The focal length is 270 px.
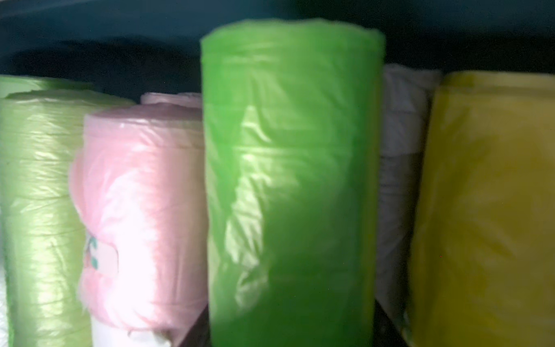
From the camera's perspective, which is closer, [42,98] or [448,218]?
[448,218]

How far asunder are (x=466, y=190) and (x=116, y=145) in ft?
0.327

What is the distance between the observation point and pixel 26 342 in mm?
127

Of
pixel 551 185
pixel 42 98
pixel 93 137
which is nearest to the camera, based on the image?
pixel 551 185

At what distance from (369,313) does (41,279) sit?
5.04 inches

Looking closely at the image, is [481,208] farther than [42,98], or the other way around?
[42,98]

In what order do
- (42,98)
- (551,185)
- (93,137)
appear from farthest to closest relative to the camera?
1. (42,98)
2. (93,137)
3. (551,185)

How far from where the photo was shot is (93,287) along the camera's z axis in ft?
0.304

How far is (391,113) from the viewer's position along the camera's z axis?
84mm

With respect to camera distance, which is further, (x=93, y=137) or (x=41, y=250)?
(x=41, y=250)

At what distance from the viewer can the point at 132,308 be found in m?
0.088

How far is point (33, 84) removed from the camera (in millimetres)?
133

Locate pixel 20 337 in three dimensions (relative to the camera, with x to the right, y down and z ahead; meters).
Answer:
(-0.107, 0.063, 0.129)

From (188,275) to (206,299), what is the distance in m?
0.011

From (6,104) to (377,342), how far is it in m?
0.148

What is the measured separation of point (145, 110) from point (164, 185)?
0.024 m

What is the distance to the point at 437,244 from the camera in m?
0.084

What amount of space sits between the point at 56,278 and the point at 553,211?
6.64 inches

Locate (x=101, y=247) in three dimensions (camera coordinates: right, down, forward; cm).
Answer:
(-5.2, 2.0, 8.8)

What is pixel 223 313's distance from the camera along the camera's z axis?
65mm

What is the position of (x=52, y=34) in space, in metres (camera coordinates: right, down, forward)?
(-0.118, -0.069, 0.147)

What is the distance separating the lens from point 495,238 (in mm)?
73

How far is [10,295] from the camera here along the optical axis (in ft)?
0.425
